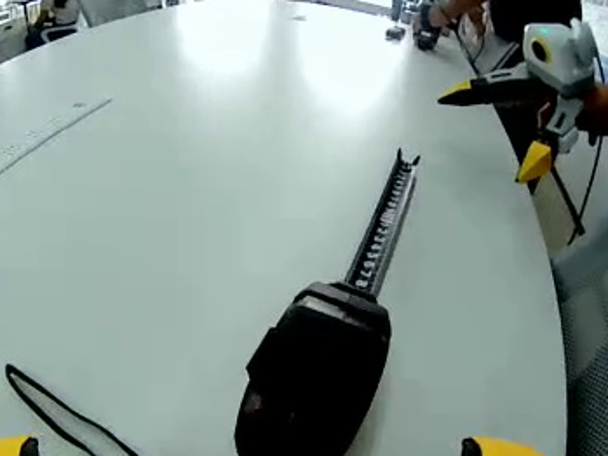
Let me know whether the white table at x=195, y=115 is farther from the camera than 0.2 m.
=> Yes
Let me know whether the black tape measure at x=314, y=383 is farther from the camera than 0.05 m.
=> Yes
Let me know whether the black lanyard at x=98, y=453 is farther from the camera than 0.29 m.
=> No
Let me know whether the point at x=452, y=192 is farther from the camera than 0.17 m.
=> Yes
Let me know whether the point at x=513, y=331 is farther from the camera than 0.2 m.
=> Yes
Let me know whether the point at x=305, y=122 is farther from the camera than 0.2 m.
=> Yes
